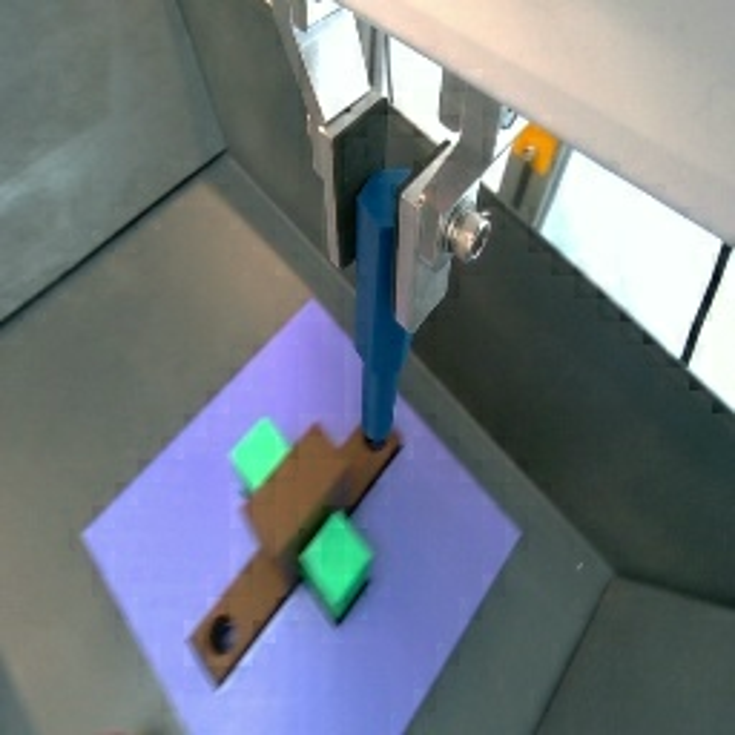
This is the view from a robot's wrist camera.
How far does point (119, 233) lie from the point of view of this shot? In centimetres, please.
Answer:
49.6 cm
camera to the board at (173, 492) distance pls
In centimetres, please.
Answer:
33.6 cm
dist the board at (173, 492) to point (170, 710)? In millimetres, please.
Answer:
120 mm
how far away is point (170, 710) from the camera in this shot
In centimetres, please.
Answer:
32.8 cm
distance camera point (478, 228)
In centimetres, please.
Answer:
11.2 cm
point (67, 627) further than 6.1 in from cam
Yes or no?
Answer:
yes
